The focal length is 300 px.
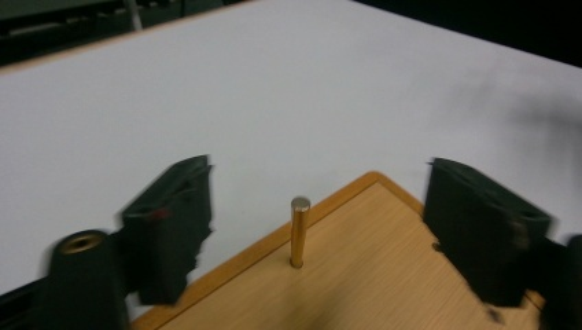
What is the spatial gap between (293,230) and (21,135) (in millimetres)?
221

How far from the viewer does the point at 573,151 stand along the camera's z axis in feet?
0.875

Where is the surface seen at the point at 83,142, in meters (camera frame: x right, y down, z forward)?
(-0.152, -0.017, 0.216)

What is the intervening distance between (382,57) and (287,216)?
0.277 m

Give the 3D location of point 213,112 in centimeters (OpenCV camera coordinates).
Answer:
(-6.7, -4.6, 25.6)

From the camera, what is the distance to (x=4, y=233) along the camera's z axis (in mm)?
160

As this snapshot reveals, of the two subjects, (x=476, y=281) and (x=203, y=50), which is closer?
(x=476, y=281)

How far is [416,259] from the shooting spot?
0.150 metres

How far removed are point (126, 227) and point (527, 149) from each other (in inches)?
12.55

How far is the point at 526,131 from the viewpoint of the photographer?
28.4cm

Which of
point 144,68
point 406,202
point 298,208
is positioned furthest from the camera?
point 144,68

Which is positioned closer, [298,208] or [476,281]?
[476,281]

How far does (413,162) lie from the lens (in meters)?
0.235

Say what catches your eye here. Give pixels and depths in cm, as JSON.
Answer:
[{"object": "upright peg", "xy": [298, 231], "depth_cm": 12.4}]

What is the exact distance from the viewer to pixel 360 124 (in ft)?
0.871

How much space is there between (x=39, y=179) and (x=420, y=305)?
23.2cm

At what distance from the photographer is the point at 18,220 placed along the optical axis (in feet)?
0.545

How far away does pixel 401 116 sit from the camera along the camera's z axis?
0.924ft
